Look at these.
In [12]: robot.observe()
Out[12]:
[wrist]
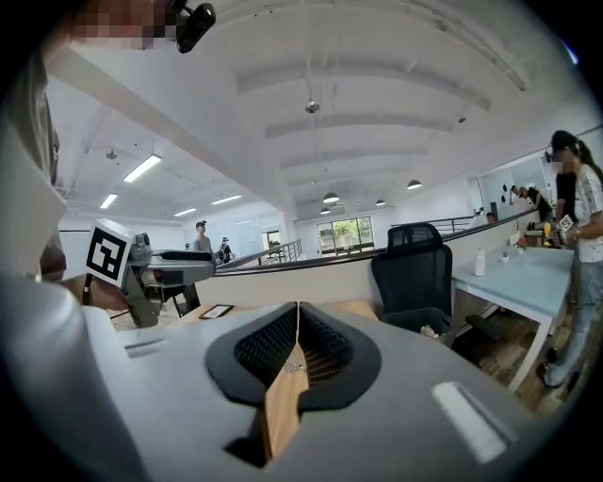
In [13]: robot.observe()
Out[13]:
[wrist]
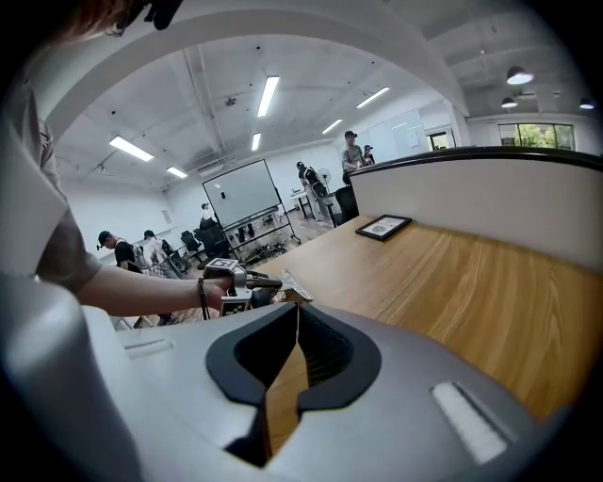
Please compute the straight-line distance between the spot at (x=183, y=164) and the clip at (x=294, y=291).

Around 6.52 m, point to point.

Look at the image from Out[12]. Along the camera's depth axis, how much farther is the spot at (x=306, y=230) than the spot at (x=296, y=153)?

2.69 m behind.

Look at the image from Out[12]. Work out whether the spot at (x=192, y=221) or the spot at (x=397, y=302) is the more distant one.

The spot at (x=192, y=221), it's more distant.

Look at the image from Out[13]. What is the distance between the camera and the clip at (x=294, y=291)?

The camera is 0.37 m from the clip at (x=294, y=291).

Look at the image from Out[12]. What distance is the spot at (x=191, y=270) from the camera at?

0.17 m from the camera.

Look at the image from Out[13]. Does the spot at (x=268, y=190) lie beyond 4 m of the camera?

No

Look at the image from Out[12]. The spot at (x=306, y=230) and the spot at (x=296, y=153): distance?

approx 3.52 m

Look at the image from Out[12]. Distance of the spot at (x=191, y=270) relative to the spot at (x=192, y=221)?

~7.23 m

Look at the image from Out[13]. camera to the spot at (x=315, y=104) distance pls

I'd estimate 3.96 m.

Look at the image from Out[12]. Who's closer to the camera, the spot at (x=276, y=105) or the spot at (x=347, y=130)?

The closer one is the spot at (x=276, y=105).

